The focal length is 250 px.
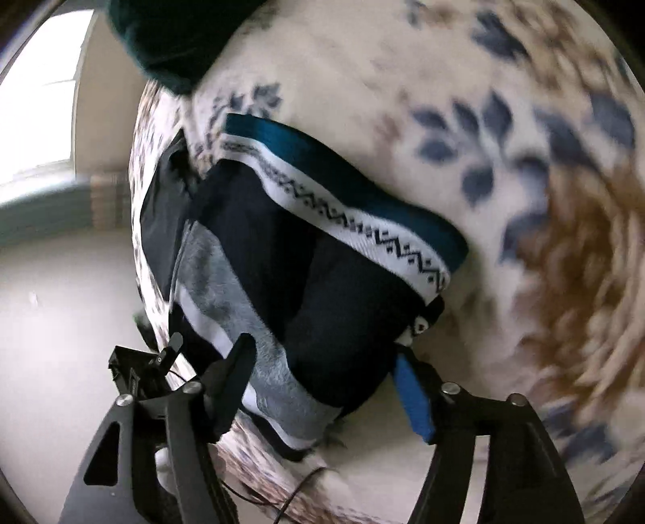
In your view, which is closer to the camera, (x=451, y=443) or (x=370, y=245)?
(x=451, y=443)

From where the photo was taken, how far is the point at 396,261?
100 mm

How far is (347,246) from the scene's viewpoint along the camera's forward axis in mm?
115

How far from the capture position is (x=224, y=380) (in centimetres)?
7.8

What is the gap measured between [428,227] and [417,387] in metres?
0.062

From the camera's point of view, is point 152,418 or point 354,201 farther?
point 354,201

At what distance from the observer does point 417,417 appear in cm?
6.8

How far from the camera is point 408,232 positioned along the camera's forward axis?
0.314ft

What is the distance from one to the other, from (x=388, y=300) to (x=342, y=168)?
6.7cm

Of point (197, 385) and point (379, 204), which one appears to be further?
point (379, 204)

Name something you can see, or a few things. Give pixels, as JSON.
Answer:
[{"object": "bed", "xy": [403, 73]}, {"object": "striped garment", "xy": [306, 257]}]

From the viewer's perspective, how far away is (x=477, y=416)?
2.12 inches

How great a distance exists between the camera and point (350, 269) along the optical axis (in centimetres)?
11.3

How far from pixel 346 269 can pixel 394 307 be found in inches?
1.10

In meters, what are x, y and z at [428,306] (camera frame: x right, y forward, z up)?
(0.047, 0.101, -0.017)

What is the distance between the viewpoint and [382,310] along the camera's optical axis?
0.102 meters

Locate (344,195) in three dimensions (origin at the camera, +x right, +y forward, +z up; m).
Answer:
(0.011, 0.116, 0.035)

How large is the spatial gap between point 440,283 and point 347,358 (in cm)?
5.5
